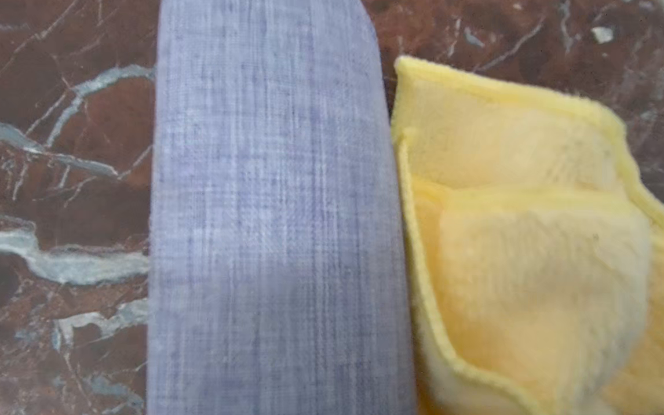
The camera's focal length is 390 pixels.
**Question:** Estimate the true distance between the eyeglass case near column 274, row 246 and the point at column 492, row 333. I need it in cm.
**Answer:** 5.4

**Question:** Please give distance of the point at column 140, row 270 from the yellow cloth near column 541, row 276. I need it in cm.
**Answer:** 11.2

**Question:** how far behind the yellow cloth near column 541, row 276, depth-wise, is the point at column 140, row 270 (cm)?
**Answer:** 3.0

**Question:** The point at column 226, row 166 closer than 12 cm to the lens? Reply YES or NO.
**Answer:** YES

